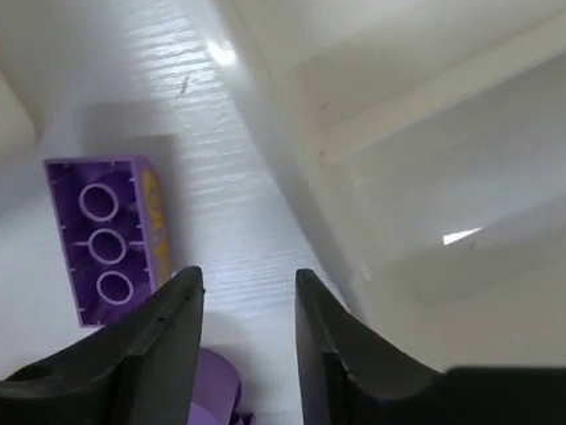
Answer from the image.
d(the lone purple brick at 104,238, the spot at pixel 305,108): 8 cm.
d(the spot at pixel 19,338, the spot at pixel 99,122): 11 cm.
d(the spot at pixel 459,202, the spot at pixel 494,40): 5 cm.
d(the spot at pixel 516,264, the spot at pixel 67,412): 17 cm.
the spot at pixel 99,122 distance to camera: 18 cm.
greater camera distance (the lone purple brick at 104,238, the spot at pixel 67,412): The lone purple brick at 104,238.
